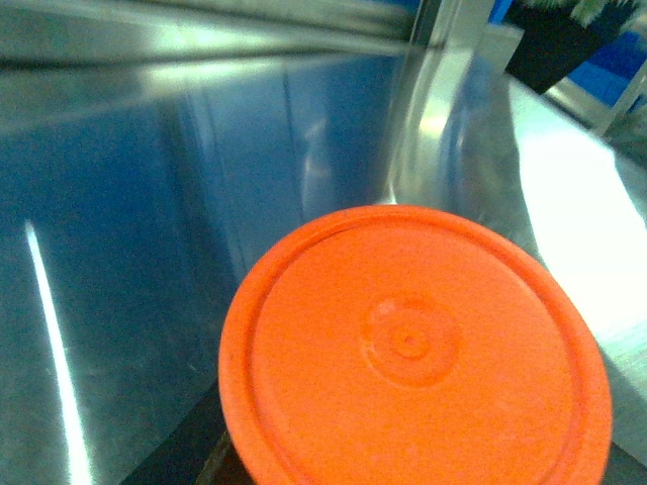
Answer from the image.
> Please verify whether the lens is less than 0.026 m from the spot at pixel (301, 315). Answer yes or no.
no
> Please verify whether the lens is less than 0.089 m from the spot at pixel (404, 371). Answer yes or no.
yes
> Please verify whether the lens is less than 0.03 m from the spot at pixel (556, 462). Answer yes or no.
no
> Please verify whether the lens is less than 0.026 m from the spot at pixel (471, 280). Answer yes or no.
no
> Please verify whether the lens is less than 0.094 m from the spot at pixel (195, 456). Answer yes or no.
yes
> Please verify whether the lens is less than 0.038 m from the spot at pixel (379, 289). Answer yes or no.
no
